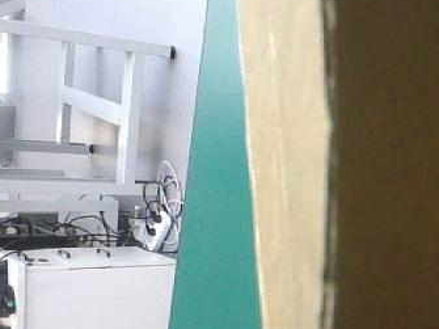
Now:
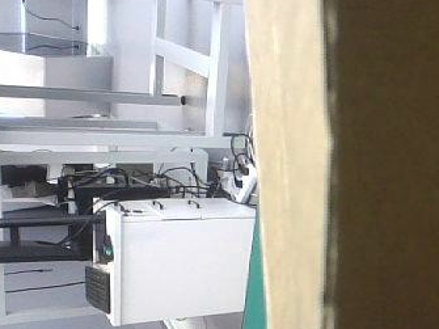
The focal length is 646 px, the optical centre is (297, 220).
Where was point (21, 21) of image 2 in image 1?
out of view
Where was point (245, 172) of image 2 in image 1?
[158, 219]
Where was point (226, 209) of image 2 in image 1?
[137, 257]
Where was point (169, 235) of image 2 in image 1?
[78, 284]
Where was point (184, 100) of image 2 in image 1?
[92, 148]
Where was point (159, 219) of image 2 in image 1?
[66, 268]
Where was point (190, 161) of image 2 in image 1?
[99, 210]
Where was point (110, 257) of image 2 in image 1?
[12, 309]
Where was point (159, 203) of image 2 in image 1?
[66, 252]
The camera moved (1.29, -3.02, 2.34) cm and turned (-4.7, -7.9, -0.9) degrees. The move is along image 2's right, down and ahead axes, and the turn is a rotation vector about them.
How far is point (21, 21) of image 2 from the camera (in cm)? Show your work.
In image 1: out of view, so can't triangulate
Depth ≈ 425.7 cm
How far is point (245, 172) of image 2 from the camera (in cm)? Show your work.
In image 1: (158, 219)
Lens distortion: small
Corrected for the turn = (158, 219) rotated by (4.7, 7.9, 0.9) degrees = (249, 165)
Shift in y = 165 - 172 = -7 px, too small to triangulate
Depth ≈ 252.3 cm
